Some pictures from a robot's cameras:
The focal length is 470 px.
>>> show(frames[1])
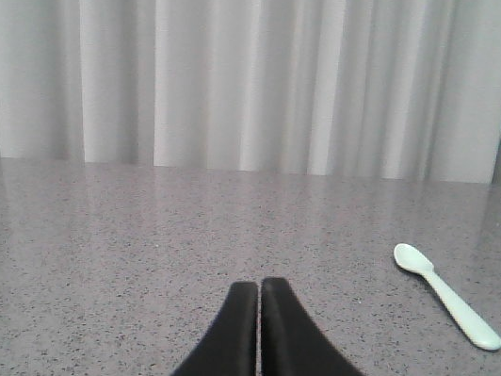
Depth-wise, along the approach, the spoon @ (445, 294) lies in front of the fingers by 234 mm.
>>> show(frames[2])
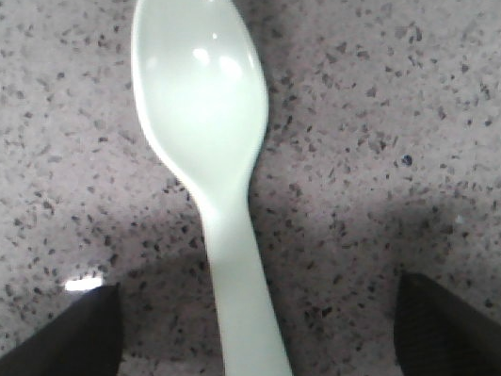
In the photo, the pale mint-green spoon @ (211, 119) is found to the left of the gripper.
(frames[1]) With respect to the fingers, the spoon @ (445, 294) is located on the right.
